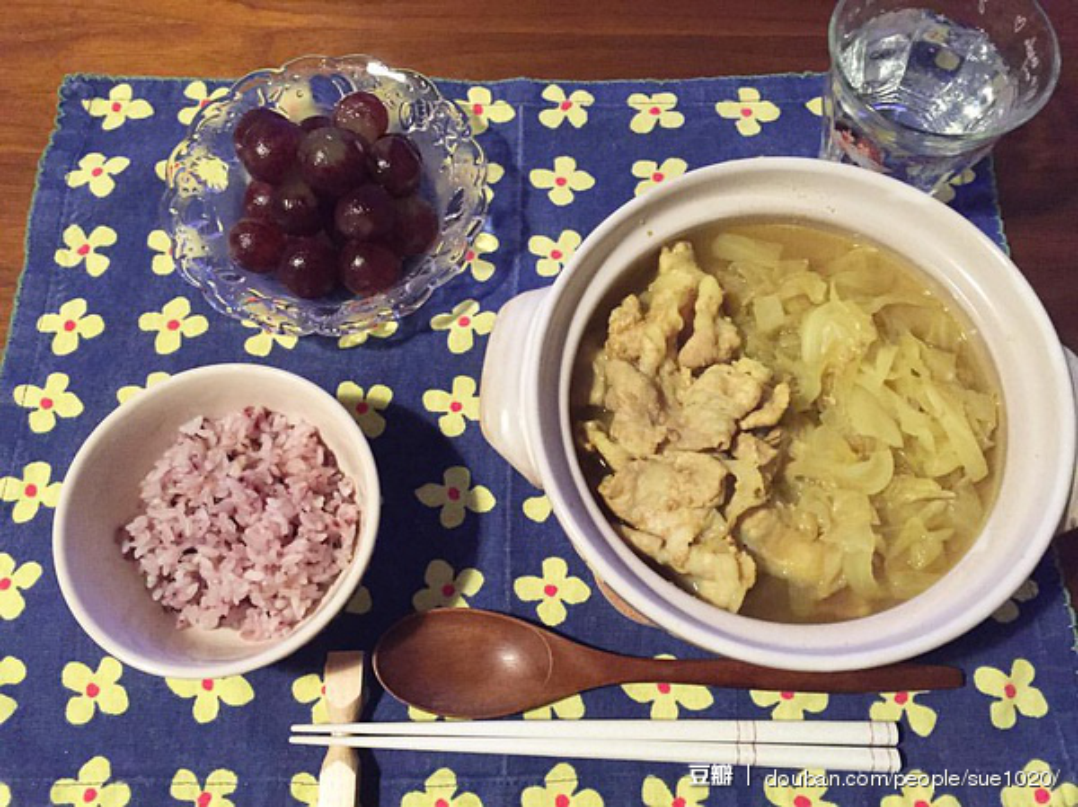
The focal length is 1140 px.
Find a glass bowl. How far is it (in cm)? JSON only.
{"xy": [225, 186], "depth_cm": 47.8}
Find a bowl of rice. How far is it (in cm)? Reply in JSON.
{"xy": [214, 520], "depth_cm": 40.8}
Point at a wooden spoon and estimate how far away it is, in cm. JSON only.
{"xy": [568, 667], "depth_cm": 41.2}
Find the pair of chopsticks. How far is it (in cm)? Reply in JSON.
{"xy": [635, 741], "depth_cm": 40.5}
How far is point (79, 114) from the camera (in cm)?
51.1
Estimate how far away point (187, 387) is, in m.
0.417
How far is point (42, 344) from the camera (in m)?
0.471
